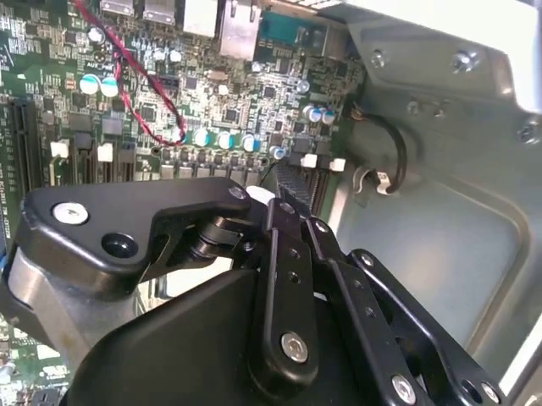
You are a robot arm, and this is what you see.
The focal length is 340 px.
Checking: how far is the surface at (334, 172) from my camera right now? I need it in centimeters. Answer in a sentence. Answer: It's 22.8 cm away.
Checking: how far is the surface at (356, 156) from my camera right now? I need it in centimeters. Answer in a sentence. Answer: It's 22.1 cm away.
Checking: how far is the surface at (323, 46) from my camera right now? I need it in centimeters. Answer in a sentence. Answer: It's 17.3 cm away.
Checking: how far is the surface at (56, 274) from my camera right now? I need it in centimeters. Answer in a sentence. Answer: It's 6.7 cm away.
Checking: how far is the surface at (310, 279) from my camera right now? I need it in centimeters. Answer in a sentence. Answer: It's 8.7 cm away.
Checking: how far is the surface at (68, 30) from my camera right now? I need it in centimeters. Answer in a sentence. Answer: It's 15.8 cm away.
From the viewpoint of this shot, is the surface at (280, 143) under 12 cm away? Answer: No.
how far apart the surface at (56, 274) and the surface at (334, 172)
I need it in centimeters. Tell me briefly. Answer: Somewhere around 18.6 cm.
